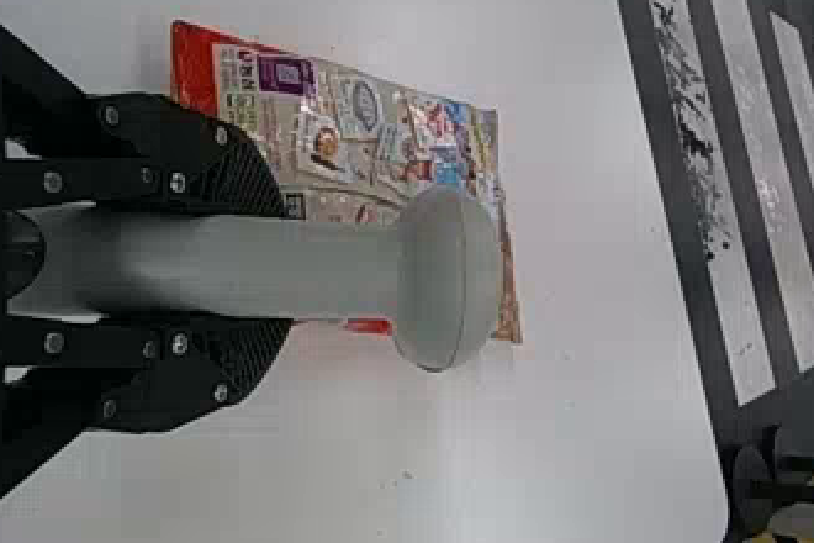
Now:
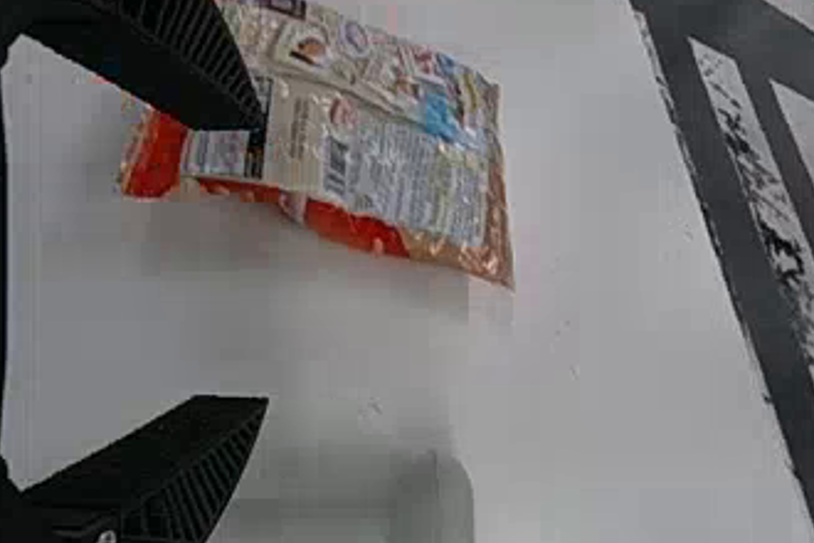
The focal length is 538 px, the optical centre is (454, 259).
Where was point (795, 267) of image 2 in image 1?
[706, 167]
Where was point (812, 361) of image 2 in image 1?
[711, 257]
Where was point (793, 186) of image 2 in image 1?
[712, 83]
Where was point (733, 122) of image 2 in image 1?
[666, 16]
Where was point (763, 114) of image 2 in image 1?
[694, 6]
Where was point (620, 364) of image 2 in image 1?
[600, 382]
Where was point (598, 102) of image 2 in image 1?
[582, 101]
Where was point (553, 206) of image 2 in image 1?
[546, 235]
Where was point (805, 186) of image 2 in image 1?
[723, 83]
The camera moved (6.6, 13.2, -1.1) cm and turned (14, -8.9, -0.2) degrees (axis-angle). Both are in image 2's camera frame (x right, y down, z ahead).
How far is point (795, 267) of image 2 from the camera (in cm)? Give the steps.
Same point in image 1: (706, 167)
Lens distortion: small
Corrected for the turn = (706, 167) rotated by (-14, 8.9, 0.2) degrees = (813, 298)
Parallax in y = 298 - 267 = 31 px
Pixels from centre = 298 - 259 = 39 px
Depth = (focal length · move down - pixels from centre · move ahead) / parallax = (538 · 13.2 - 39 · (-1.1)) / 31 = (7101.6 - (-42.9)) / 31 = 7144.5 / 31 = 230.5 cm
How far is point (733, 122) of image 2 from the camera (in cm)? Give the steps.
Same point in image 1: (666, 16)
Lens distortion: small
Corrected for the turn = (666, 16) rotated by (-14, 8.9, 0.2) degrees = (749, 150)
Parallax in y = 150 - 122 = 28 px
Pixels from centre = 150 - 259 = -109 px
Depth = (focal length · move down - pixels from centre · move ahead) / parallax = (538 · 13.2 - (-109) · (-1.1)) / 28 = (7101.6 - 119.9) / 28 = 6981.7 / 28 = 249.3 cm
